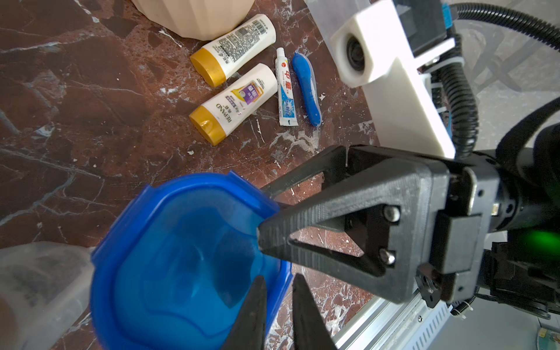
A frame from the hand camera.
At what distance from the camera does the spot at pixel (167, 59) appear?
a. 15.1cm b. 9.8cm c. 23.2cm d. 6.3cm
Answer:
c. 23.2cm
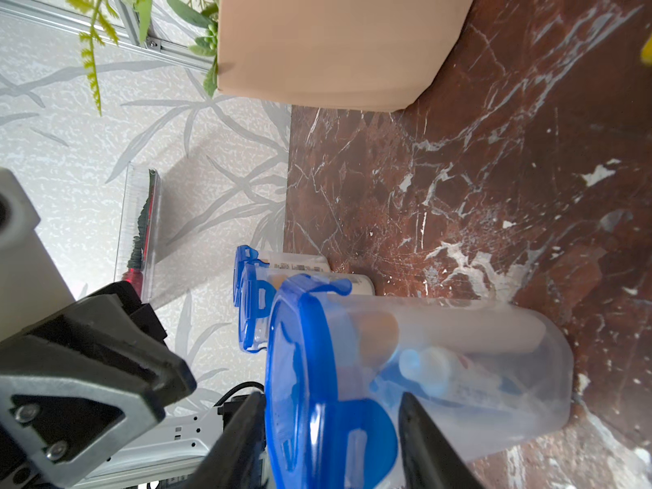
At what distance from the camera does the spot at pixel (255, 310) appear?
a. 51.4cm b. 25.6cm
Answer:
b. 25.6cm
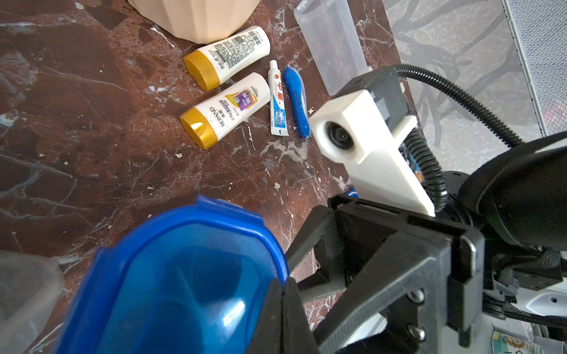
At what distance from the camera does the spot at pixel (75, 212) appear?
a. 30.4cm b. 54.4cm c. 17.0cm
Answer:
c. 17.0cm
